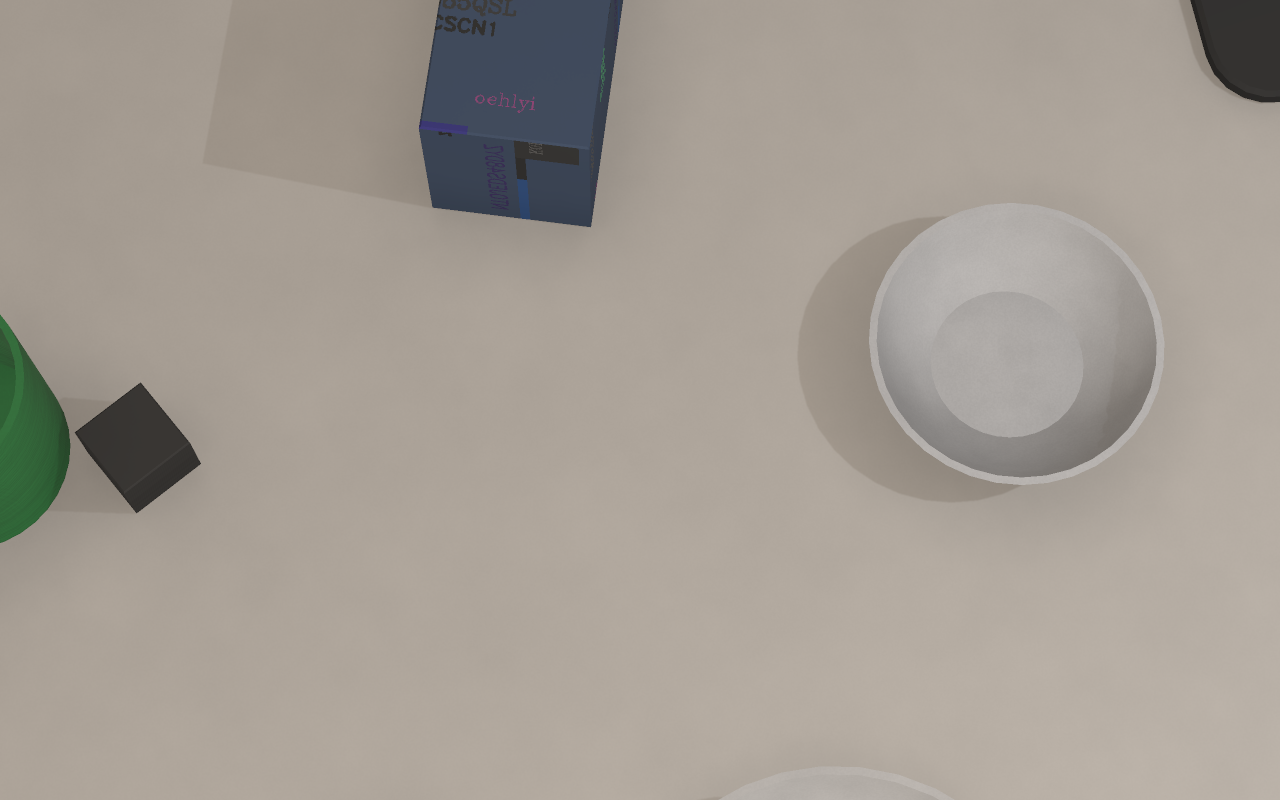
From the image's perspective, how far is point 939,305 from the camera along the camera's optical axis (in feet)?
3.790

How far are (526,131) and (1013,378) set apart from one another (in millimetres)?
222

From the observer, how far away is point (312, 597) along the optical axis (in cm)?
112.7

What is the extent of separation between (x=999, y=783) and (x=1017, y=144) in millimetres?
263

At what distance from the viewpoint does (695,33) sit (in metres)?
1.196

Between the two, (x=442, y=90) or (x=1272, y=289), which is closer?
(x=442, y=90)

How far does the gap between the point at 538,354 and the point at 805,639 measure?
157 millimetres

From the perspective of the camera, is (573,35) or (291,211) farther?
(291,211)

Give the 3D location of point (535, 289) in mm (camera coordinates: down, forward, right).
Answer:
(-45, 1163, -42)

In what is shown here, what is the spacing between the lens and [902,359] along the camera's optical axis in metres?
1.142

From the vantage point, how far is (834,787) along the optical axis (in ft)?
3.512

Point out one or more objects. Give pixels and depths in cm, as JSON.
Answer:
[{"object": "bowl", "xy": [1016, 343], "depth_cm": 115.4}]

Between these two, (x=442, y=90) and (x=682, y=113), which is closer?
(x=442, y=90)

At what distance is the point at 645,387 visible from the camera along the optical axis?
1.152m

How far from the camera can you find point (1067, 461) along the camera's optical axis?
1121 mm

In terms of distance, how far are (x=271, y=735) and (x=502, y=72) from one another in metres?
0.269

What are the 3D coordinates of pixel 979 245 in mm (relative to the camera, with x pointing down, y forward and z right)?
(-62, 1151, 135)

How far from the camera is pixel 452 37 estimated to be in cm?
109.9
